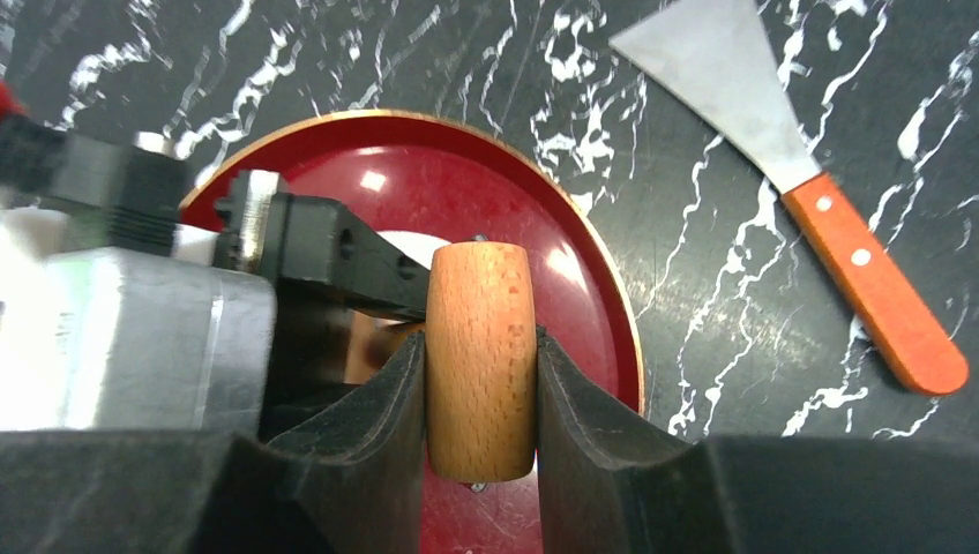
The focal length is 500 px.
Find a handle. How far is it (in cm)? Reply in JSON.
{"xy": [926, 360], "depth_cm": 22.6}
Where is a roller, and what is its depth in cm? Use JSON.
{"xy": [480, 329], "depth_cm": 12.6}
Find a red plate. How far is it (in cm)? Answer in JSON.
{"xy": [423, 176], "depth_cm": 29.5}
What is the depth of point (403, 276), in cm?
16.1
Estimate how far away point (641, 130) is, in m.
0.279
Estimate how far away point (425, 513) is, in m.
0.273
